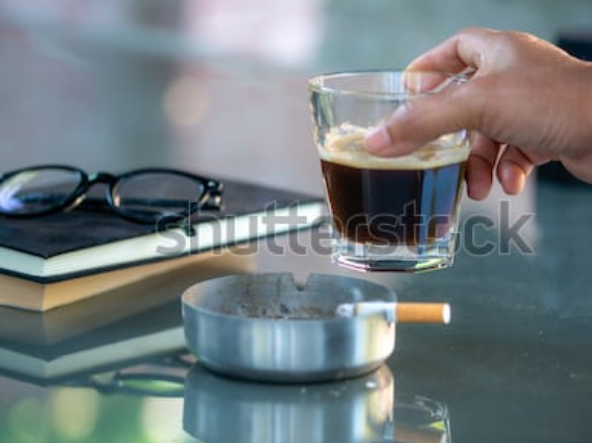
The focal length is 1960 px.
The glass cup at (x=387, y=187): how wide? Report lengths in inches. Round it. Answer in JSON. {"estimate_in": 3}
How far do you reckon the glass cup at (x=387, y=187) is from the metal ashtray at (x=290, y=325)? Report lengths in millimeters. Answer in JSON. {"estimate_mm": 101}
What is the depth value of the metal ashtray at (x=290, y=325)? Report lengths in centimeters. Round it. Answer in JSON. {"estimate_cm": 86}
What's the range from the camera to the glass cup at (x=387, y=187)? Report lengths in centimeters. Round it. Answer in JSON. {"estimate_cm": 92}
